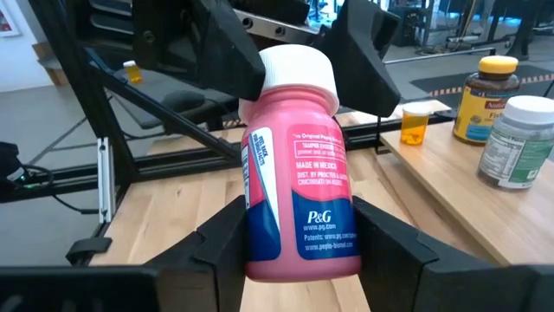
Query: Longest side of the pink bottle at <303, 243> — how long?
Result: 7.7 centimeters
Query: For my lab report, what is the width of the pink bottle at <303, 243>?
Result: 3.5 centimeters
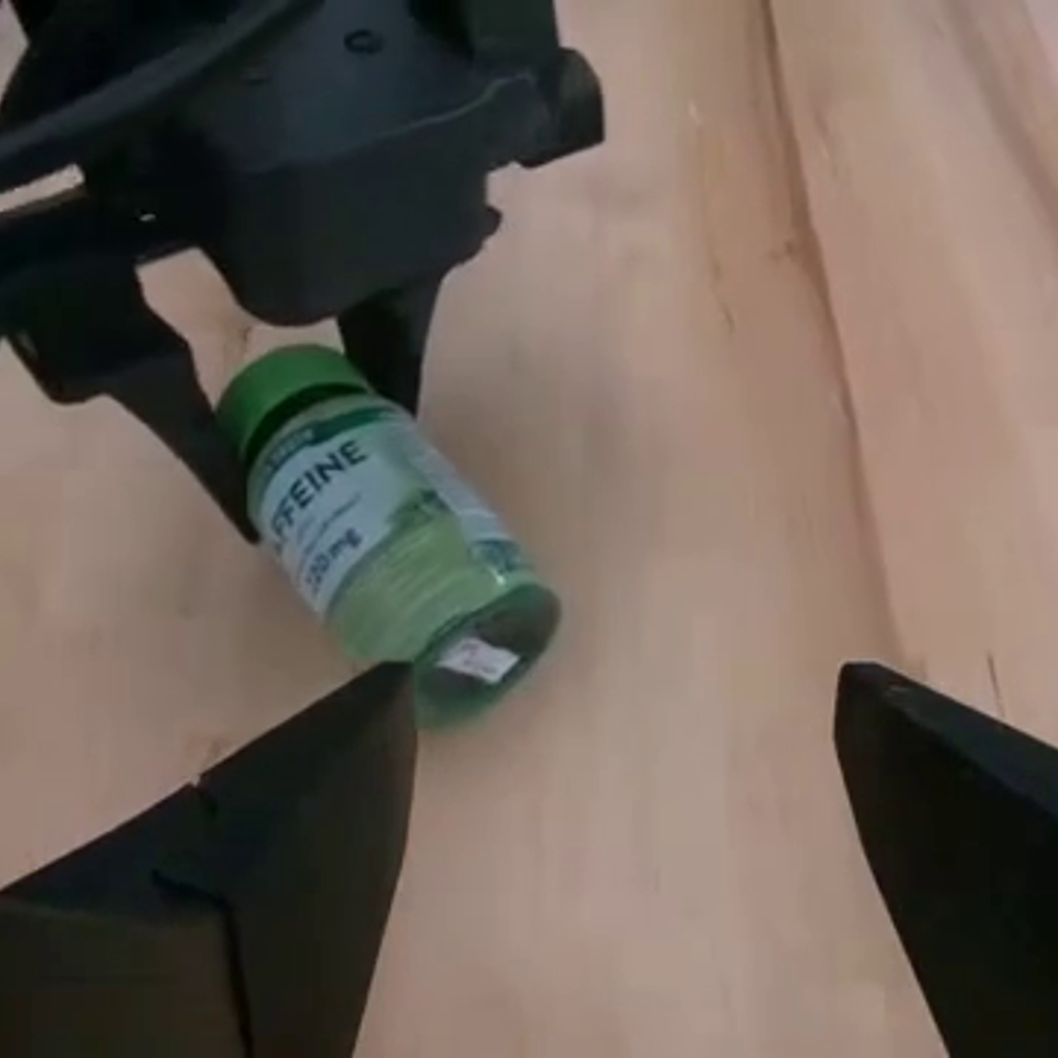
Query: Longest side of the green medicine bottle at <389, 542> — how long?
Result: 10.3 centimeters
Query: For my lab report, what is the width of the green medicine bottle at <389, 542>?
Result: 4.6 centimeters
